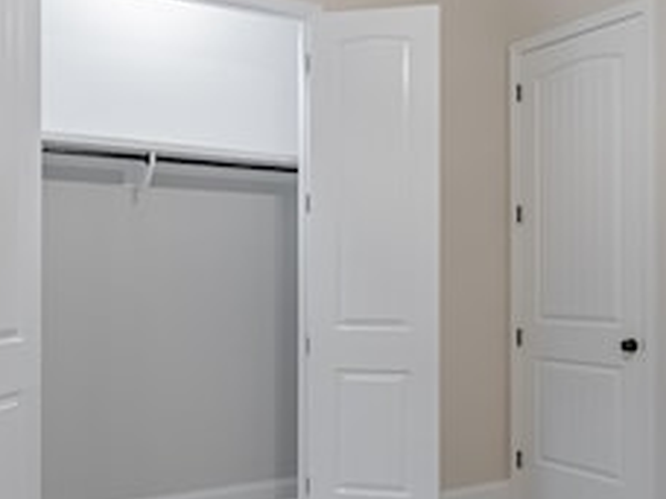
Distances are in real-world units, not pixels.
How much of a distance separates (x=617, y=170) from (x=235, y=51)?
208 centimetres

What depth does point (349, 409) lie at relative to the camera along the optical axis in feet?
11.9

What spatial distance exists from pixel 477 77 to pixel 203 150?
4.82 ft

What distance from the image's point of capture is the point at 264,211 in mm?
4400

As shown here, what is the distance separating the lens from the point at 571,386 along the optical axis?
12.8 ft

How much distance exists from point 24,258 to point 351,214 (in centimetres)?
137

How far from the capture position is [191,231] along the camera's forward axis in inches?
166

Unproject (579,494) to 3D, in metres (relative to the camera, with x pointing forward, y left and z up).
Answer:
(3.82, -1.21, -1.20)

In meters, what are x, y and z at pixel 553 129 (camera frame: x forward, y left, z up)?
(4.05, -1.12, 0.60)

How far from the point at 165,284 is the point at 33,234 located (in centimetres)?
111

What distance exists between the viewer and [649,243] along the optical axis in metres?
3.51

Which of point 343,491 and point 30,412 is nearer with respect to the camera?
point 30,412

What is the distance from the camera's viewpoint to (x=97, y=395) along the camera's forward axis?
12.9 feet

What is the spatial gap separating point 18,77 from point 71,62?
100 cm

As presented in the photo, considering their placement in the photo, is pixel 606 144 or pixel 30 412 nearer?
pixel 30 412

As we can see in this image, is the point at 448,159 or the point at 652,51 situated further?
the point at 448,159

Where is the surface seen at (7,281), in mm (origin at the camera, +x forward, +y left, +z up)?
(2892, 1112, -118)

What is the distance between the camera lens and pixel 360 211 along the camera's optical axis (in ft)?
12.0

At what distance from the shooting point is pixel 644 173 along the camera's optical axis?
3568mm

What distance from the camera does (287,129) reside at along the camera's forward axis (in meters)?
4.50

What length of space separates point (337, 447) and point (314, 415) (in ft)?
0.58
